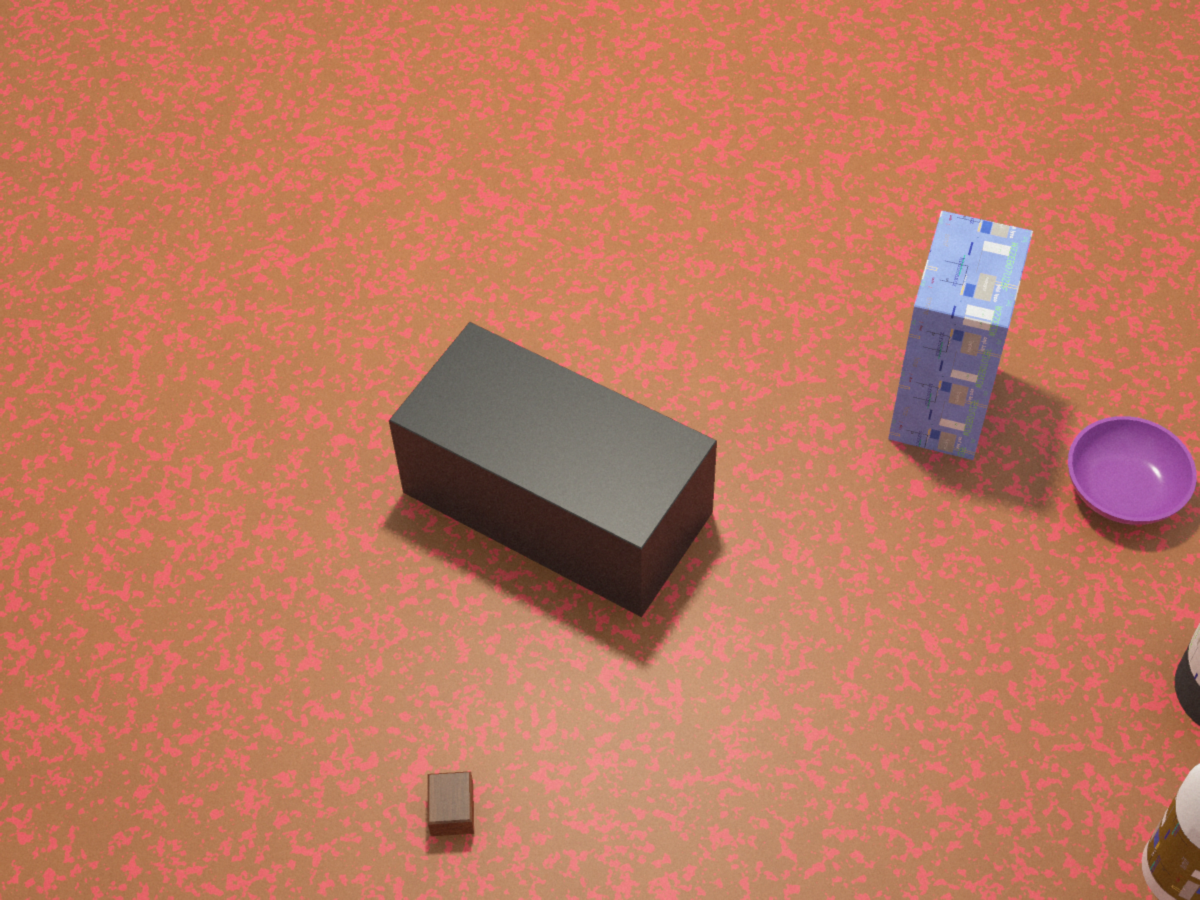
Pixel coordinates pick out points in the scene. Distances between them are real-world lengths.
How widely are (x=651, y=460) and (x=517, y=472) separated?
0.307 ft

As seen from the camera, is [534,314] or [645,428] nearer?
[645,428]

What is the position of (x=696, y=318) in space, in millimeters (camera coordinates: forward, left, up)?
(1460, -77, 106)

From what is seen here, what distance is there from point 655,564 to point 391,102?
0.55 metres

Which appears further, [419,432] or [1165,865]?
[419,432]

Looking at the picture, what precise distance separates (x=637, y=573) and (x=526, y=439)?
0.12 meters

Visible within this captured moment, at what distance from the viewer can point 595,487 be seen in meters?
1.26

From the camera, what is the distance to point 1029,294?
4.814 ft

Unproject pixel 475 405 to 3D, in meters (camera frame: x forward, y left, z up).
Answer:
(1.298, 0.089, 0.032)

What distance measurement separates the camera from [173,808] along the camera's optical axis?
1.23 meters

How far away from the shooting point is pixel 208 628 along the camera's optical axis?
1.31m

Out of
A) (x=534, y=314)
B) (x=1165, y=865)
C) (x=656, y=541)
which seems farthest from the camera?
(x=534, y=314)

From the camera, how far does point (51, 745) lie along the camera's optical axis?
1259 mm

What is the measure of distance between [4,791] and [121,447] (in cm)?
28.6

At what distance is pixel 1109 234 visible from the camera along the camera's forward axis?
4.926 feet

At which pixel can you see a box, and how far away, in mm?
(958,333), 1265 mm

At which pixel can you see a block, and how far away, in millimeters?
(450,803), 1205 millimeters

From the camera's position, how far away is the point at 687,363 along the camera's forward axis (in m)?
1.44

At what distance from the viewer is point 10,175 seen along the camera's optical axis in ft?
5.13
